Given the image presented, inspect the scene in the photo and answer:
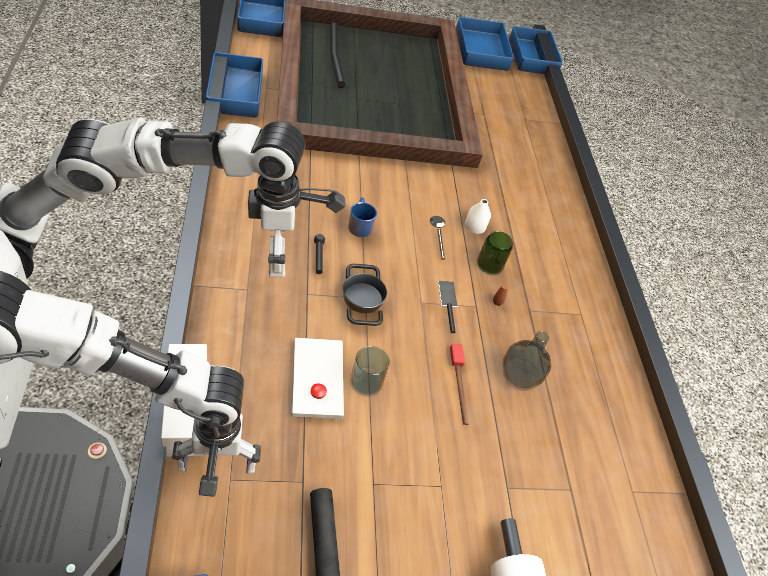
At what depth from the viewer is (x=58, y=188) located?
45.93 inches

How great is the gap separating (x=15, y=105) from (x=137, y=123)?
238.8cm

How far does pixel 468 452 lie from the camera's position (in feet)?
4.631

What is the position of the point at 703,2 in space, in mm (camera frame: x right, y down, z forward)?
(2226, -1989, 5010)

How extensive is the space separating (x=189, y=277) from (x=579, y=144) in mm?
1199

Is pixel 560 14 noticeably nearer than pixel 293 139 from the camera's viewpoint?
No

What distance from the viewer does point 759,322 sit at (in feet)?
9.924

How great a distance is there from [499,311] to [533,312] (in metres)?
0.084

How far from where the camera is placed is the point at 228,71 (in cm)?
207.2

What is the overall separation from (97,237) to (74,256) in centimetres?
11.9

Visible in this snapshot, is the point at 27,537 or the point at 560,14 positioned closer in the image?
the point at 27,537

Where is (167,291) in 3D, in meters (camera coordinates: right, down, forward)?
(-0.776, 0.013, 2.579)

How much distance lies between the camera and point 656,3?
4.864 m

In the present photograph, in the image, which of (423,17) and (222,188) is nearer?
(222,188)

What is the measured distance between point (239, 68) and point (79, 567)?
1385mm

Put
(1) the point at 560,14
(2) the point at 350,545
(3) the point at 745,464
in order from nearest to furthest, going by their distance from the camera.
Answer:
1. (2) the point at 350,545
2. (3) the point at 745,464
3. (1) the point at 560,14

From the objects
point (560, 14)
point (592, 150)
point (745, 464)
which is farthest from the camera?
point (560, 14)

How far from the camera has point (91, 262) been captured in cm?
260.2

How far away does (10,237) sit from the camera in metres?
1.353

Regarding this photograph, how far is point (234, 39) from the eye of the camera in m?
2.191

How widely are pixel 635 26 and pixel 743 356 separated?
259.1cm

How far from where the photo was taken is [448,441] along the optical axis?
55.89 inches

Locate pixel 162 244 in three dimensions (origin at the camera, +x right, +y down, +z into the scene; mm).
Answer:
(-837, -164, 2717)
